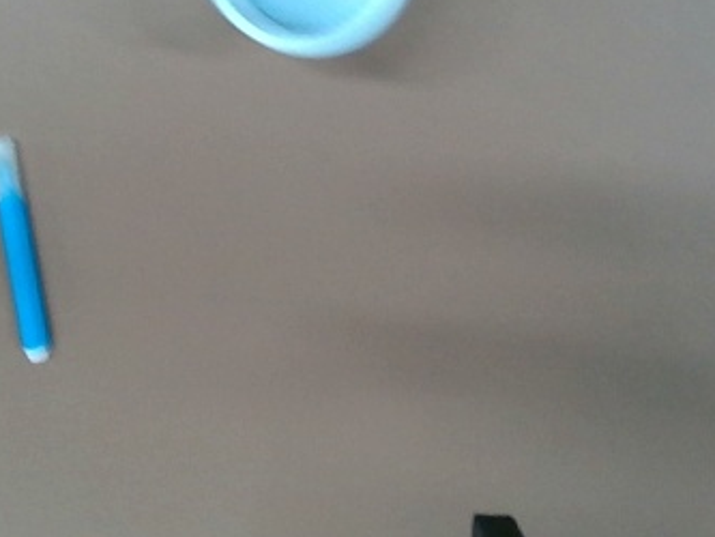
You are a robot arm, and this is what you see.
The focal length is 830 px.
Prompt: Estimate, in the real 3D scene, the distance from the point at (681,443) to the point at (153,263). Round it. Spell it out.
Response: thirty-four centimetres

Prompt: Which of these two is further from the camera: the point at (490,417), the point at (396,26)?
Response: the point at (490,417)

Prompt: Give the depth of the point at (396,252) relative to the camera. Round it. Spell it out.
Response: forty-eight centimetres

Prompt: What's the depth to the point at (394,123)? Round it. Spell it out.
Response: forty-six centimetres

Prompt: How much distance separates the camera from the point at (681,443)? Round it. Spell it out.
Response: fifty-three centimetres

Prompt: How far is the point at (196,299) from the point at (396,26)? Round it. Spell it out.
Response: nineteen centimetres

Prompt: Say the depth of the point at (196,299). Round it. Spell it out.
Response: forty-nine centimetres

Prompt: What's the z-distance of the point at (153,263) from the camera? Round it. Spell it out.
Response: forty-eight centimetres

